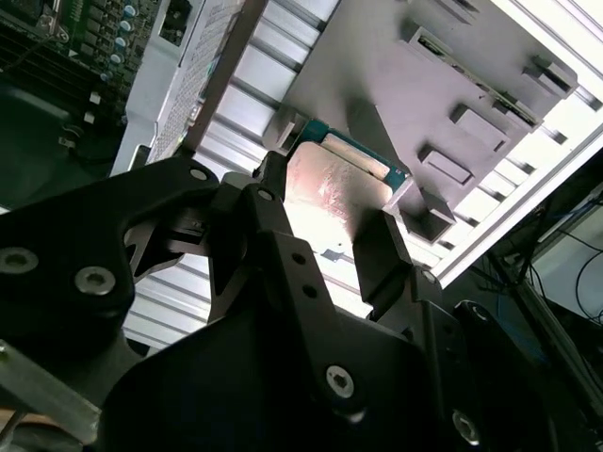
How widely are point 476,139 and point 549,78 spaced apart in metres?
0.076

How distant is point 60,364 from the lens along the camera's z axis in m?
0.061

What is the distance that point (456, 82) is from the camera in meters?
0.334

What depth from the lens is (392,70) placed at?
0.330 meters

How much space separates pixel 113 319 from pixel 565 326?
2.041m

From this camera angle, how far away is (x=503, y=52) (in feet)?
1.045

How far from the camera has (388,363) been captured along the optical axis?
0.082 m

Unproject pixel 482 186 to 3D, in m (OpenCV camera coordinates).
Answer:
(0.197, -0.039, 0.401)

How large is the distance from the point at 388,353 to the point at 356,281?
15.83 inches

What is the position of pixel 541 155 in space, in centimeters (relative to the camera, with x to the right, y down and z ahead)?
(24.7, -6.9, 37.8)

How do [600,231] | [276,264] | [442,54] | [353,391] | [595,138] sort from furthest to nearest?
[600,231] > [595,138] > [442,54] > [276,264] > [353,391]

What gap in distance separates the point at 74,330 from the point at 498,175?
16.53 inches

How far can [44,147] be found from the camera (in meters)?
0.298

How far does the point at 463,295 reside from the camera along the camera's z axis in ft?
5.270

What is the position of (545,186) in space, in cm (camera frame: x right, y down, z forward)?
(26.4, -3.9, 39.7)

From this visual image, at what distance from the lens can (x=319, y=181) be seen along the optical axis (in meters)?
0.146

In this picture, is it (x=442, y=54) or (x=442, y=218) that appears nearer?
(x=442, y=54)

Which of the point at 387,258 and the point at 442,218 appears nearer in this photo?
the point at 387,258

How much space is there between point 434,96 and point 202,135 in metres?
0.220

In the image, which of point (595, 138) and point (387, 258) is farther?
point (595, 138)

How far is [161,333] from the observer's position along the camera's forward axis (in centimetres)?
54.3

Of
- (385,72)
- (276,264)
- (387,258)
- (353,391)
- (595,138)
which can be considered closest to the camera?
(353,391)

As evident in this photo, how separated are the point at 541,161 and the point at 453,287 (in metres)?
1.302
